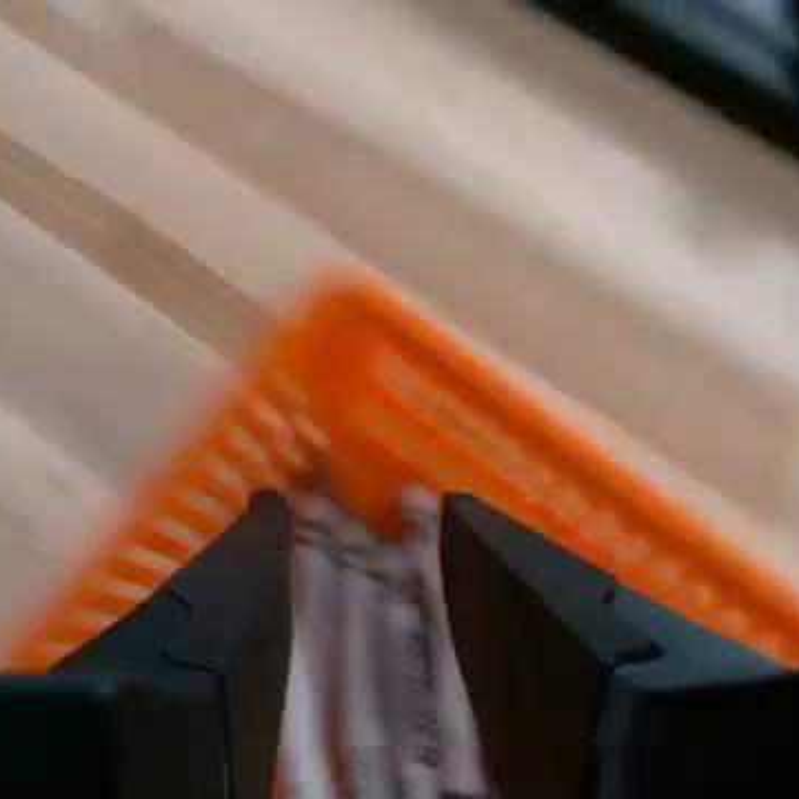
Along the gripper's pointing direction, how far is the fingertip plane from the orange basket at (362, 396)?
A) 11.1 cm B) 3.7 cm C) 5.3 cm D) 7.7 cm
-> C
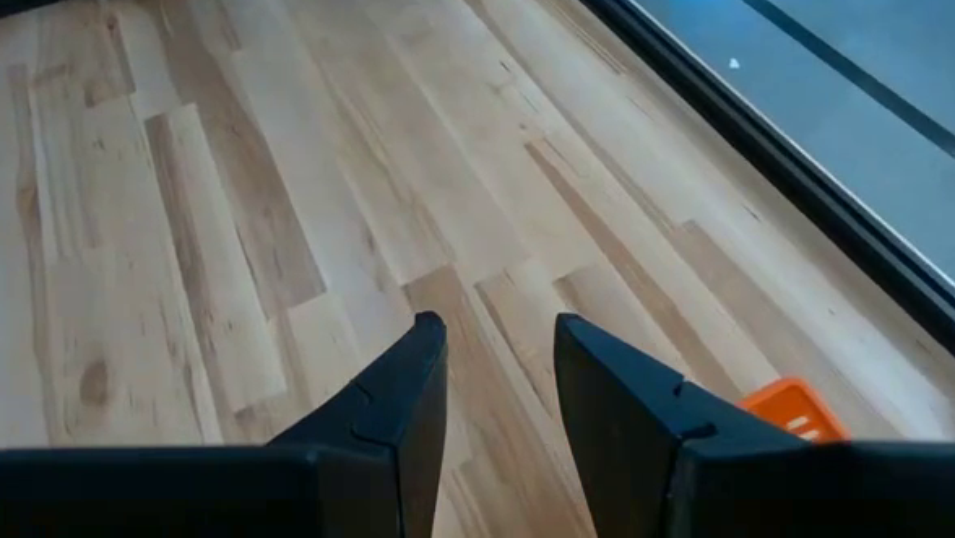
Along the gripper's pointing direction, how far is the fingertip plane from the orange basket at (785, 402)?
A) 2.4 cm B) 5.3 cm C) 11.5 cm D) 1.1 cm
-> C
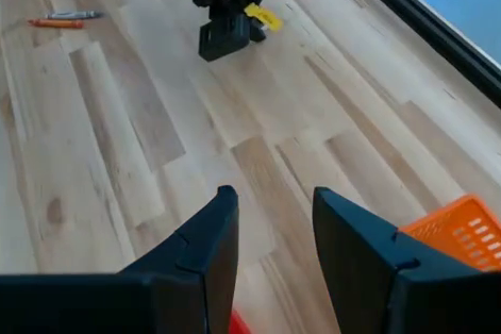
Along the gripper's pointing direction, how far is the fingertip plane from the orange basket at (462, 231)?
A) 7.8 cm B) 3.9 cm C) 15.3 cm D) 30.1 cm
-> C
